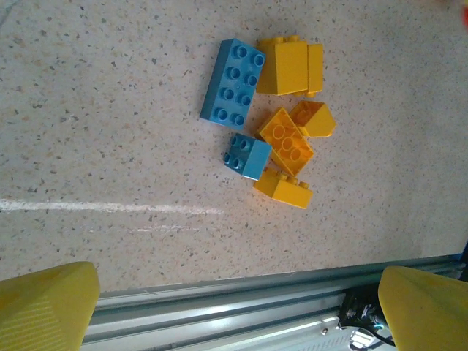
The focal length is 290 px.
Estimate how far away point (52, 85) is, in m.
0.18
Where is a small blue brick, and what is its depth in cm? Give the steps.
Pixel: (247, 156)
Edges: (238, 173), (254, 138)
Size in the image = √((254 − 238)² + (173 − 138)²) = 38 px
Real size ≈ 3.2 cm
Distance = focal length × real size / size in the image = 290 × 3.2 / 38 = 24.4 cm
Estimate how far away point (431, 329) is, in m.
0.07
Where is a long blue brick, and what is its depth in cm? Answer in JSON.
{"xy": [234, 82], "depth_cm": 22.0}
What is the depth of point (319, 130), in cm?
26.0
